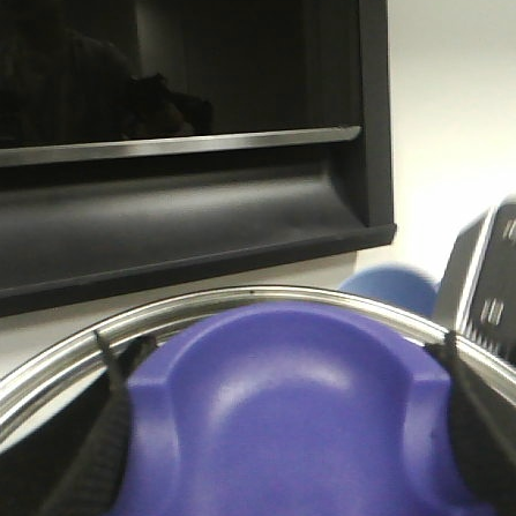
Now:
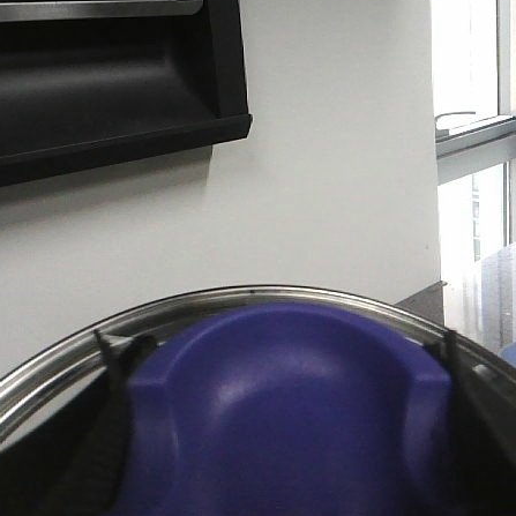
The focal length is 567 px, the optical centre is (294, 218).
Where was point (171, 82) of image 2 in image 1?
[327, 197]
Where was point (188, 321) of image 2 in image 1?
moved
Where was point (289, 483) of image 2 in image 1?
moved
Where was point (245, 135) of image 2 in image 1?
[389, 242]
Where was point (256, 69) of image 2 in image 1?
[401, 183]
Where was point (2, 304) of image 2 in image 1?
hidden
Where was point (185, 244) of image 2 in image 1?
hidden
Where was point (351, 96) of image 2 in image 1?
[493, 206]
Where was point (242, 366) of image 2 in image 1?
moved
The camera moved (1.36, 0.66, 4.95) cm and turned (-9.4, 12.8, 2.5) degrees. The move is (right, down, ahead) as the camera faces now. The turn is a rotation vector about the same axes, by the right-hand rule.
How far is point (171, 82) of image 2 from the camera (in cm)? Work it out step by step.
In image 1: (327, 197)
Lens distortion: small
With the camera's turn undone = (327, 197) rotated by (9.4, -12.8, -2.5) degrees = (195, 103)
Parallax in x = 195 - 171 = 24 px
Pixels from centre = 195 - 294 = -99 px
Depth = (focal length * move right - pixels from centre * move ahead) / parallax = (567 * 1.36 - (-99) * 4.95) / 24 = (771.12 - (-490.05)) / 24 = 1261.17 / 24 = 52.5 cm
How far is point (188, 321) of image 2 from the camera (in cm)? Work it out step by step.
In image 1: it moved, so can't triangulate
Depth: about 18.1 cm
